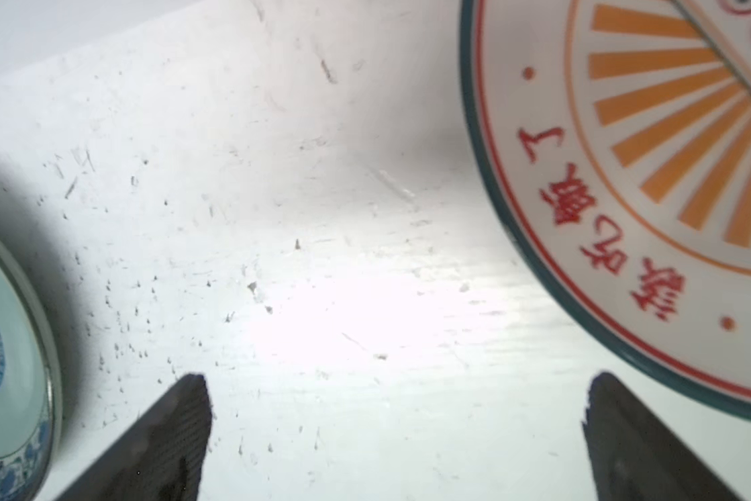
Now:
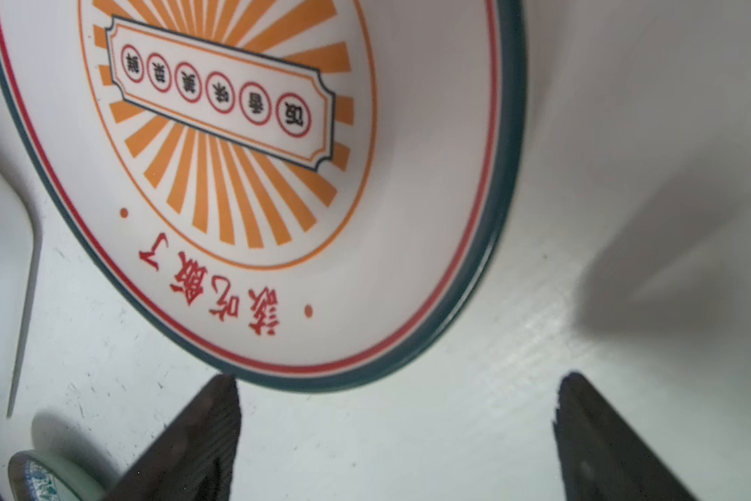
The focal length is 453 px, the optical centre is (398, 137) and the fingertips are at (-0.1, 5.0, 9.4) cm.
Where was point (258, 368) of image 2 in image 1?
[631, 341]
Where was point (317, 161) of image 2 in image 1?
out of view
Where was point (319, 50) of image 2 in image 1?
out of view
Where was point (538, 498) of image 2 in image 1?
out of view
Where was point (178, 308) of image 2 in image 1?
[539, 218]
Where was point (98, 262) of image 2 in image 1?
[468, 102]
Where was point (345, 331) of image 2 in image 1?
out of view
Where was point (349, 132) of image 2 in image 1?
out of view
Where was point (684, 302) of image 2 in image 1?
out of view
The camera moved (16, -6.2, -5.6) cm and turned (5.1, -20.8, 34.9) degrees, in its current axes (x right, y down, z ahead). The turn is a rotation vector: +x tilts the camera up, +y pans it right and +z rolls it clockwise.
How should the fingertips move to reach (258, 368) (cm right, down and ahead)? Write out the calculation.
In image 1: (631, 341)
Lens distortion: small
Corrected for the turn = (631, 341) rotated by (-5.1, 20.8, -34.9) degrees = (1050, 169)
Shift in x = 1050 - 258 = 792 px
Pixels from centre = 1050 - 398 = 652 px
Depth = (focal length * move right - pixels from centre * move ahead) / shift = (453 * 16 - 652 * (-5.6)) / 792 = (7248 - (-3651.2)) / 792 = 10899.2 / 792 = 13.8 cm
Right of the camera ≈ -4.3 cm
Down from the camera ≈ 6.6 cm
Offset = (right, down, depth) - fingertips = (-4.3, 6.6, 13.8) - (-0.1, 5.0, 9.4) = (-4.2, 1.6, 4.4) cm
Would the fingertips close on that exact spot? no
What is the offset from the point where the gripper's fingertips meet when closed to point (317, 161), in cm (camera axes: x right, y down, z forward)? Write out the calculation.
In image 1: out of view, so can't triangulate
Estimated depth ≈ 12.2 cm
Right of the camera = (x - centre x) * depth / focal length = (317 - 398) * 12.2 / 453 = -2.2 cm
Down from the camera = (y - centre y) * depth / focal length = (161 - 137) * 12.2 / 453 = 0.6 cm
Offset = (right, down, depth) - fingertips = (-2.2, 0.6, 12.2) - (-0.1, 5.0, 9.4) = (-2.1, -4.4, 2.8) cm
Would the fingertips close on that exact spot? no
